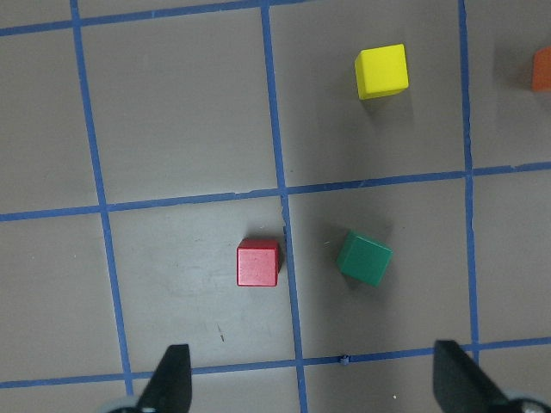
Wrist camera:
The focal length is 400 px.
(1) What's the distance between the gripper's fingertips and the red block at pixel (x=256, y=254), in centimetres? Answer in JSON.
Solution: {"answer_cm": 32.2}
